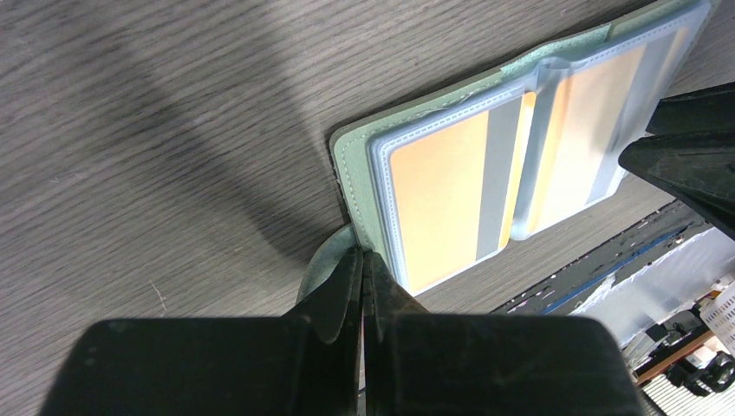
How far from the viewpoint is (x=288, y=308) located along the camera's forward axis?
15.7 cm

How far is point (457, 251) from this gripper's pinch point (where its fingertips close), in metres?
0.046

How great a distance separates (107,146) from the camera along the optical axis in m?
0.085

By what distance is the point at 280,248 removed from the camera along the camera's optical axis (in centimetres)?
13.2

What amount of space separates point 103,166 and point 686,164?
0.644ft

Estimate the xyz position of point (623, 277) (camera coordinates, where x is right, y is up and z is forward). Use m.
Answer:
(0.252, -0.068, 0.365)

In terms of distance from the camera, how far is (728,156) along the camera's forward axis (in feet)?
0.440

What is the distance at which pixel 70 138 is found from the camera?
0.265 feet

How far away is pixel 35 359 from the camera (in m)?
0.116

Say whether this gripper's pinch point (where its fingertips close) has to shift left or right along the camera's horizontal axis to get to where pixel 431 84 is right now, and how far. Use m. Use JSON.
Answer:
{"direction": "right", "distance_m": 0.023}

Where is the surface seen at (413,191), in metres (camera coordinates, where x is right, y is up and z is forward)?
(0.016, 0.006, 0.127)

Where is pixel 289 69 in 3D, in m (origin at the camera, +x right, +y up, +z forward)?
(-0.019, 0.034, 0.092)

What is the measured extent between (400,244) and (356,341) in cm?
7.1

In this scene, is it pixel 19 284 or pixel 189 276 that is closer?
pixel 19 284

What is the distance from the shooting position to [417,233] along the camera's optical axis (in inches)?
5.65

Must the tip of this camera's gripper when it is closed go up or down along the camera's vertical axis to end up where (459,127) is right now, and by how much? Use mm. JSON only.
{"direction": "up", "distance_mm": 44}

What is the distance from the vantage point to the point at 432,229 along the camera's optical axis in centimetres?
14.6

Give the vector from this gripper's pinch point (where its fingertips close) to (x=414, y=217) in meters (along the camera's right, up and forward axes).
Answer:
(0.020, 0.015, -0.013)

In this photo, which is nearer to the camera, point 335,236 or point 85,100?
point 85,100

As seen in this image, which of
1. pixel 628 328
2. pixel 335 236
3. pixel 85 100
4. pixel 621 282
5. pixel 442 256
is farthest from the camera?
pixel 628 328

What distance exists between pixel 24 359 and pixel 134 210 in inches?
2.57

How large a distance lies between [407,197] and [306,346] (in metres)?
0.095

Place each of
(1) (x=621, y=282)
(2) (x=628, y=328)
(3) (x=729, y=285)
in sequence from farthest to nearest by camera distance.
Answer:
1. (3) (x=729, y=285)
2. (2) (x=628, y=328)
3. (1) (x=621, y=282)

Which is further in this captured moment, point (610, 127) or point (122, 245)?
point (610, 127)

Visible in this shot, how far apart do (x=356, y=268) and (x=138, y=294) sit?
0.227 ft

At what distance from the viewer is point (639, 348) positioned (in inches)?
28.51

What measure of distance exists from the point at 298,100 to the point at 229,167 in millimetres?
26
